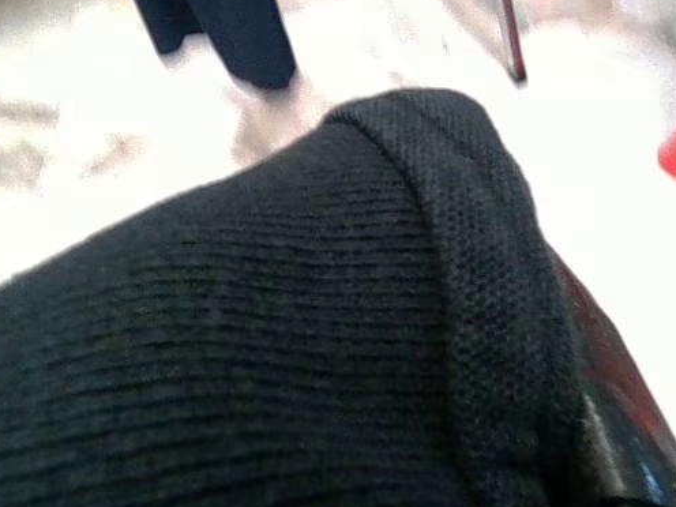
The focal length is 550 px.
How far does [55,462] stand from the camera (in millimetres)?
66

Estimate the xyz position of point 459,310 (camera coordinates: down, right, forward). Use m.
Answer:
(0.006, 0.013, 0.057)

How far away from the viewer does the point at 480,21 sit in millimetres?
1006

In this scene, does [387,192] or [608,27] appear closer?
[387,192]

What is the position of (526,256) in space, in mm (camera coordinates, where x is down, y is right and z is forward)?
(0, 21, 61)

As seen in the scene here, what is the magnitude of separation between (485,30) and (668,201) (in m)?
0.451

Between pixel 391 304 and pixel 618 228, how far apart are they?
817 millimetres

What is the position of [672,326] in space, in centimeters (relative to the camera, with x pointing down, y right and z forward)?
(9.6, 44.1, 69.5)

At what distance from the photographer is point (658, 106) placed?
85.8cm

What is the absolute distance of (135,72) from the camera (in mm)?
1051

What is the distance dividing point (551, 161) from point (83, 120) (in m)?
0.807

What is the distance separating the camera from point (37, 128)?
101.3 centimetres

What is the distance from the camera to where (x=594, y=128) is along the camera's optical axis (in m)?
0.854

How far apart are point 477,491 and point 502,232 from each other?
1.16 inches

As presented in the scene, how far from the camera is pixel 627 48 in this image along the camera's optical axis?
927mm

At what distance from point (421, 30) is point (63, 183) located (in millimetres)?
683

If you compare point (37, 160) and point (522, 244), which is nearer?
point (522, 244)

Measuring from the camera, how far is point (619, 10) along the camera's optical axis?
97.7cm

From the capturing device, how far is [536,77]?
0.921m

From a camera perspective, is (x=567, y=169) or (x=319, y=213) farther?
(x=567, y=169)

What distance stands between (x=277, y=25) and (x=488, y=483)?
0.793 meters
